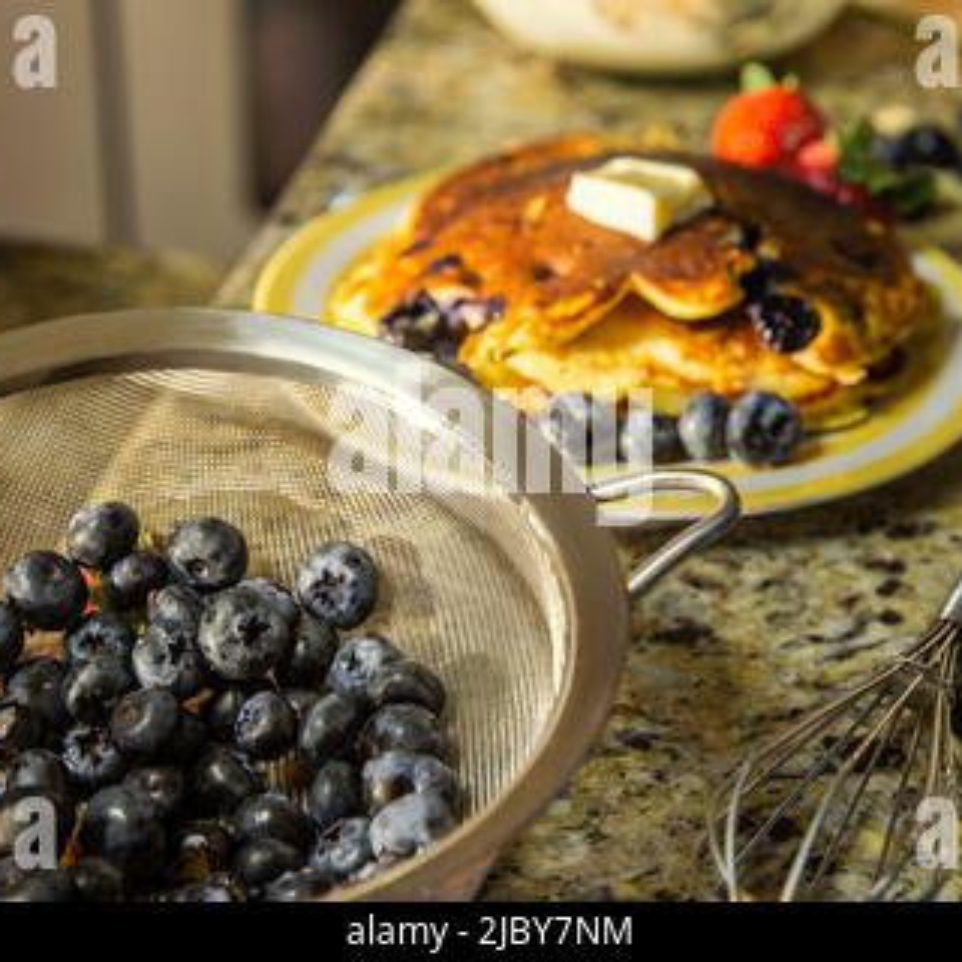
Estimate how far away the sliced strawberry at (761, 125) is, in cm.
62.1
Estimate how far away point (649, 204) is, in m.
0.55
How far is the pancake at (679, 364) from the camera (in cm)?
53.6
